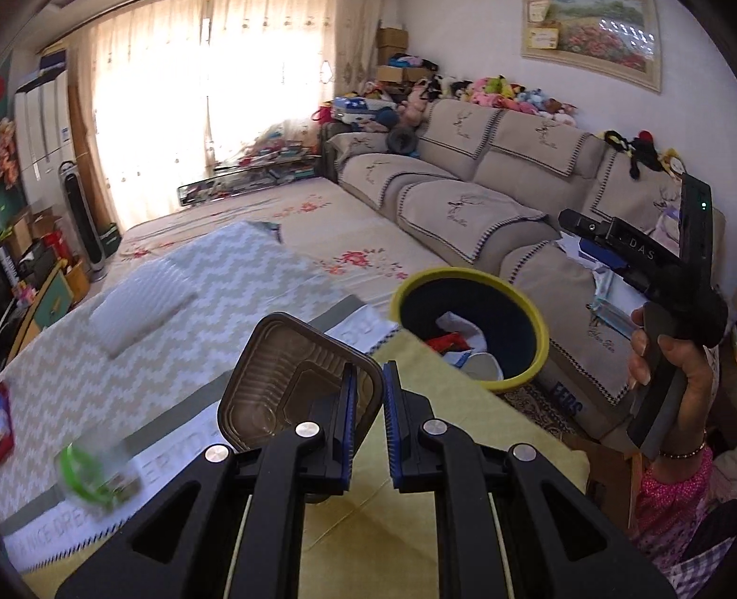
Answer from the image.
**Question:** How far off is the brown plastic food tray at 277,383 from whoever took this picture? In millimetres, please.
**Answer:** The camera is 124 mm from the brown plastic food tray at 277,383.

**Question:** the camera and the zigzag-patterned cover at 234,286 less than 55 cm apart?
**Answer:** yes

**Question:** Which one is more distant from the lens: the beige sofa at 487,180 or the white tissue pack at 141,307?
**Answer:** the beige sofa

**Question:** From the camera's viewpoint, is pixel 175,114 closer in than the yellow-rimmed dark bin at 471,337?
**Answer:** no

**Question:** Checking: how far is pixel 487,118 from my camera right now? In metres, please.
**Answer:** It's roughly 1.545 m from the lens.

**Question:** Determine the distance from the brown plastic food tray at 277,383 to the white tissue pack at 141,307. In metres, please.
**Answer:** Around 0.273 m.

